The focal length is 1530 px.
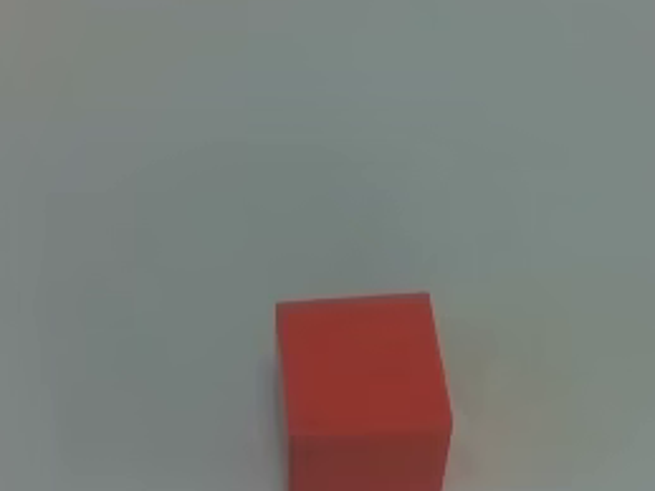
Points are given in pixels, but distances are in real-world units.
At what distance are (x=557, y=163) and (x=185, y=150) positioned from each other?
88 millimetres

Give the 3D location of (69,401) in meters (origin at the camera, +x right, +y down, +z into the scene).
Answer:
(-0.053, 0.032, 0.318)

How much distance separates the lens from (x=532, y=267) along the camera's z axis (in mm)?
342

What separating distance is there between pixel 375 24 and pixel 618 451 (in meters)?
0.136

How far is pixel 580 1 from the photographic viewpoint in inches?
15.72

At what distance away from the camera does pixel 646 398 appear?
0.319 metres

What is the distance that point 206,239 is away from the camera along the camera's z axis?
0.346 metres

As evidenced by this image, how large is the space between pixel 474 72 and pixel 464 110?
1.4cm

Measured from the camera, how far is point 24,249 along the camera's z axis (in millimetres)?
344

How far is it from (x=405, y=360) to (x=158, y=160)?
0.329 ft

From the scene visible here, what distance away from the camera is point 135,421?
1.032ft

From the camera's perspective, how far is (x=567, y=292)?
337 millimetres

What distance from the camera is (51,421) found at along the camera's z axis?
31.4cm

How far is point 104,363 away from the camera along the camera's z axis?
1.063 feet

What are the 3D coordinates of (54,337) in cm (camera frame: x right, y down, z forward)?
(-5.8, 2.0, 32.8)

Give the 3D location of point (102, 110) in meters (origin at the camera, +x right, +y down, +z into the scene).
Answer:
(-0.053, -0.032, 0.372)

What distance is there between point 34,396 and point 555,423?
108mm

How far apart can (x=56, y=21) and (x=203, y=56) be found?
38mm
